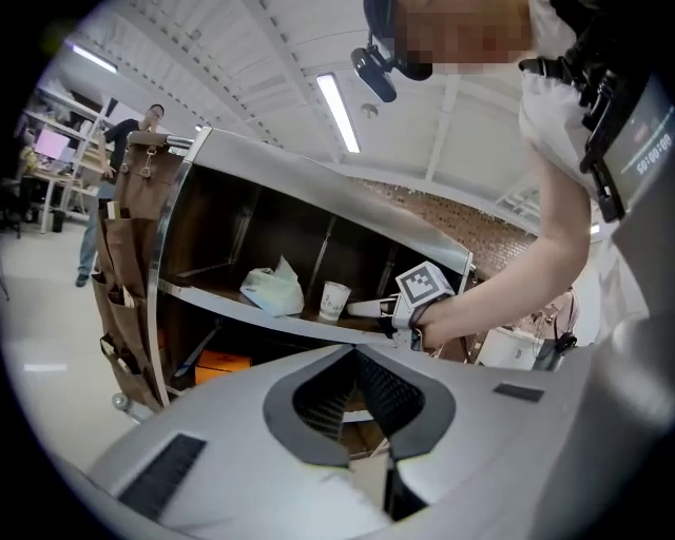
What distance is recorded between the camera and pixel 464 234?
6.251 ft

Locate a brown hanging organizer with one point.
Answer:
(127,295)

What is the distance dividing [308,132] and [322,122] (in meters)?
0.51

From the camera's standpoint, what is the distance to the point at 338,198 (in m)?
0.27

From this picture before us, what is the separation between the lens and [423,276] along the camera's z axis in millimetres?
247

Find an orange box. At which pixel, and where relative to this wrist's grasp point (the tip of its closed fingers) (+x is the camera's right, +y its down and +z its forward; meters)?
[216,365], offset (-0.330, 0.194, 0.192)

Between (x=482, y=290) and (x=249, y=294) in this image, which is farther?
(x=249, y=294)

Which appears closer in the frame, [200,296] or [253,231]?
[200,296]

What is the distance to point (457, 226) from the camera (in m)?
1.94

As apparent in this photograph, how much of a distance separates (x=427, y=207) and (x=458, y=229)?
53.8 cm

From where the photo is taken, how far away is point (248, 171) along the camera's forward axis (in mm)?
214

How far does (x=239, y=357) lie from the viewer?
0.38 metres

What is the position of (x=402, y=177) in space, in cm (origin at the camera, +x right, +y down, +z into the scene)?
(88.5, -137.7, 216.6)

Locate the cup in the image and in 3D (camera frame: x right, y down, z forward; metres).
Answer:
(333, 300), at (-0.025, 0.078, 0.380)

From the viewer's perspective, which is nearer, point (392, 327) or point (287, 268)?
point (392, 327)

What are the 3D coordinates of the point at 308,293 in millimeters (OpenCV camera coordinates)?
(-131, 95, 572)

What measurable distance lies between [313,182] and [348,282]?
1.715 feet

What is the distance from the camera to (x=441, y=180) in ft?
6.58

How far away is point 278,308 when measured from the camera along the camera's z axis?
11.53 inches

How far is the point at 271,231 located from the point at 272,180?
0.43 m
